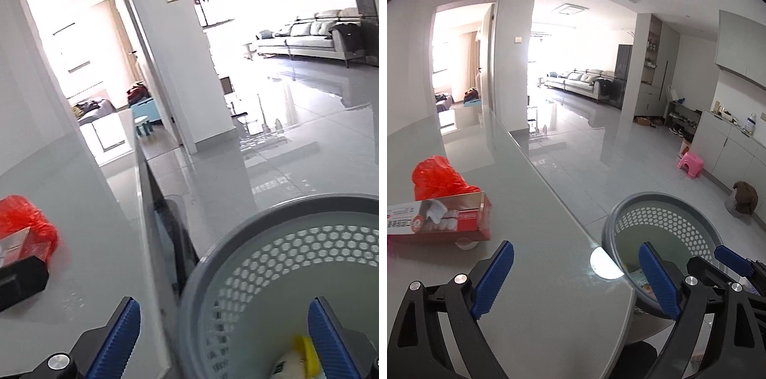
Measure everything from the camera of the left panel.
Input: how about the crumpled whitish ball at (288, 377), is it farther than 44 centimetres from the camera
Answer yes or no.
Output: No
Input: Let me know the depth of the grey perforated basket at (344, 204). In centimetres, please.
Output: 28.5 centimetres
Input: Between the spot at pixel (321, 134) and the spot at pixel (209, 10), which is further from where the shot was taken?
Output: The spot at pixel (209, 10)
